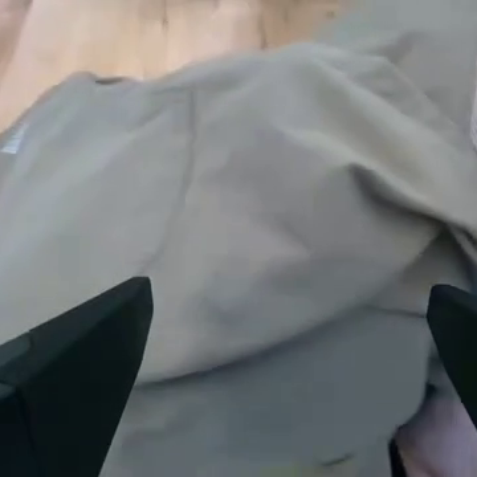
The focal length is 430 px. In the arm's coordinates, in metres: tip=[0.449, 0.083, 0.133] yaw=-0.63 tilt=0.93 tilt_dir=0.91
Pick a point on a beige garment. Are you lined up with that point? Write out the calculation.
Beige garment: pixel (265, 179)
Spot straight below the gripper: (287, 321)
Gap right in the image ≈ -0.007 m
Gap up in the image ≈ 0.040 m
Image right, in the arm's axes = (cos(yaw), sin(yaw)) = (cos(-0.63), sin(-0.63)) = (0.808, -0.589)
Image up, in the arm's axes = (-sin(yaw), cos(yaw)) = (0.589, 0.808)
Move = gap right * image right + gap up * image up = -0.007 * (0.808, -0.589) + 0.040 * (0.589, 0.808) = (0.018, 0.036) m
Goal = tip + move = (0.449, 0.083) + (0.018, 0.036) = (0.467, 0.119) m
Distance to move = sqrt(0.018^2 + 0.036^2) = 0.040 m
Lined up (within 0.02 m)? 0.040 >= 0.02, so no
